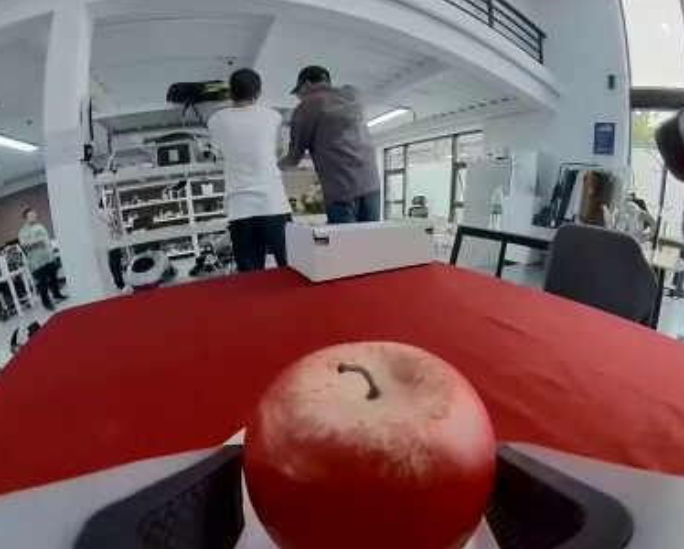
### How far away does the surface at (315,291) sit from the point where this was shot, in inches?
Approx. 15.5 in

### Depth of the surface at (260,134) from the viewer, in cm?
Approx. 135.1 cm

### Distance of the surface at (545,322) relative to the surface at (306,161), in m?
Approx. 2.066 m

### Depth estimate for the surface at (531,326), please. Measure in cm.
Approx. 25.9 cm

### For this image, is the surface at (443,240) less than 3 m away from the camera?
No

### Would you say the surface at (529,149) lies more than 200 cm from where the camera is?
Yes

